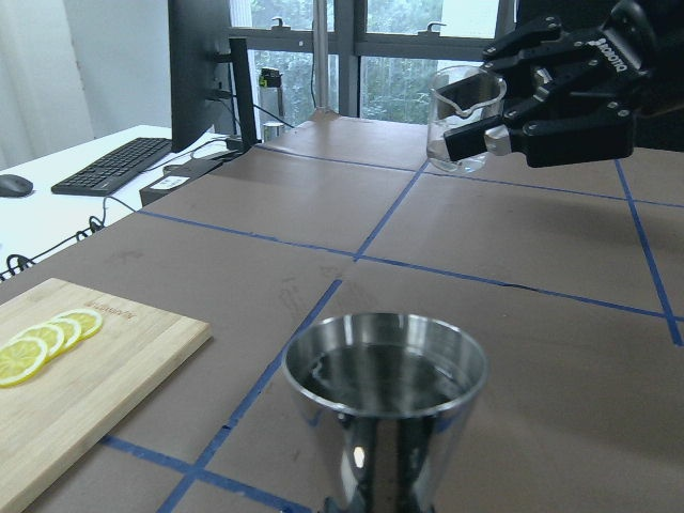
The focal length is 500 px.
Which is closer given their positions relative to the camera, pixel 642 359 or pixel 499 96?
pixel 499 96

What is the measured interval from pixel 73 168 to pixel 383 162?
2.783 feet

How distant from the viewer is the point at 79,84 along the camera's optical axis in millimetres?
2197

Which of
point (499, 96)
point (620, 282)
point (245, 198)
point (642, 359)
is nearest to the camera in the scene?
point (499, 96)

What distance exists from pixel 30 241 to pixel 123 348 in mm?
611

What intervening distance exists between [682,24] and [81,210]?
111.4cm

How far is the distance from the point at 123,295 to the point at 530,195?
0.725 metres

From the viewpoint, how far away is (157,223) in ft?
2.622

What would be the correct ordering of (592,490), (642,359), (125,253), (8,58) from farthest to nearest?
(8,58)
(125,253)
(642,359)
(592,490)

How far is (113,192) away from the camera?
118.2 cm

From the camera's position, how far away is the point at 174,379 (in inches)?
19.24

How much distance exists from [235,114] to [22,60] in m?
1.527

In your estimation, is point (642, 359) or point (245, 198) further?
point (245, 198)

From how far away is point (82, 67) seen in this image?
2.195 meters

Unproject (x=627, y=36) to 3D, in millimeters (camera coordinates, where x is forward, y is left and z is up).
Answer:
(317, -183, 143)

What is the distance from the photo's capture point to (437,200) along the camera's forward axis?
912 millimetres

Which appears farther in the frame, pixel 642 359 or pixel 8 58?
pixel 8 58

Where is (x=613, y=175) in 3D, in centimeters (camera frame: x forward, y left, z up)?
(104.5, -57.2, 17.6)

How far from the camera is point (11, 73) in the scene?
221.5 cm

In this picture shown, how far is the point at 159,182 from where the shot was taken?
1.064 m

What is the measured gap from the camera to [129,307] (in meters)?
0.565

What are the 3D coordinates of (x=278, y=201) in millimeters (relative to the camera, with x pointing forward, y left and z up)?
(895, 115, 104)

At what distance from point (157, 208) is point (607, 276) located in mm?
711
